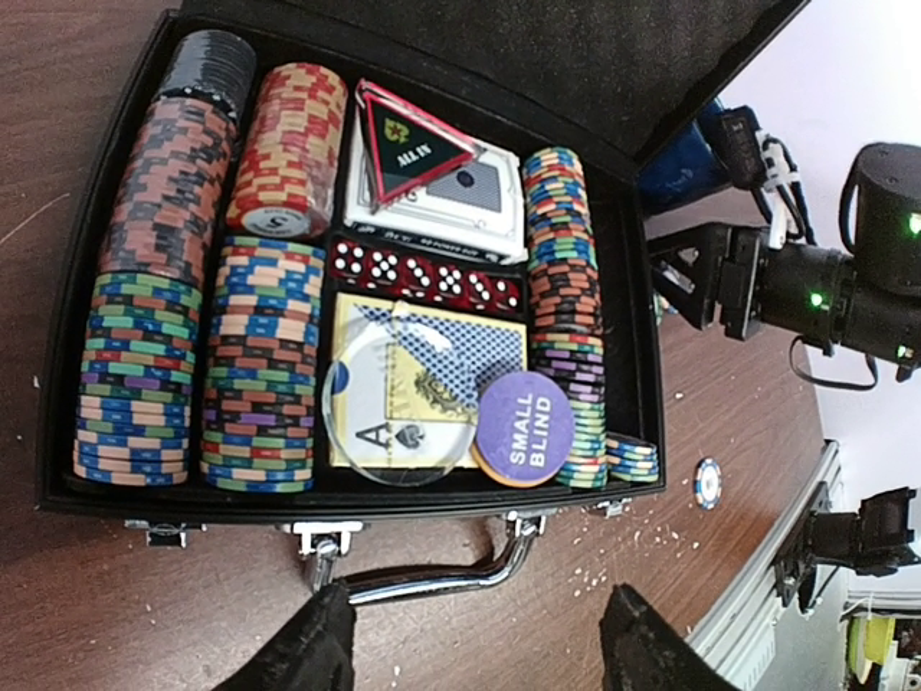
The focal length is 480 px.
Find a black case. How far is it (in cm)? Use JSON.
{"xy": [599, 78], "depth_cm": 24.4}
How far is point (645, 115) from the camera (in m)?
0.27
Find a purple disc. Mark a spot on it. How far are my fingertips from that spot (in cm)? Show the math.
Where the fingertips would meet: at (478, 610), depth ≈ 9.3 cm
Purple disc: at (525, 428), depth ≈ 19.9 cm
Forward = object depth − fingertip depth = 19.9 − 9.3 = 10.6 cm
Right of the fingertips ≈ 2.1 cm
Down from the fingertips ≈ -2.4 cm
Straight-line distance = √(forward² + right² + down²) = √(10.6² + 2.1² + (-2.4)²) = 11.1 cm
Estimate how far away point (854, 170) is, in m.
0.17
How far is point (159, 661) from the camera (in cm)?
13.4
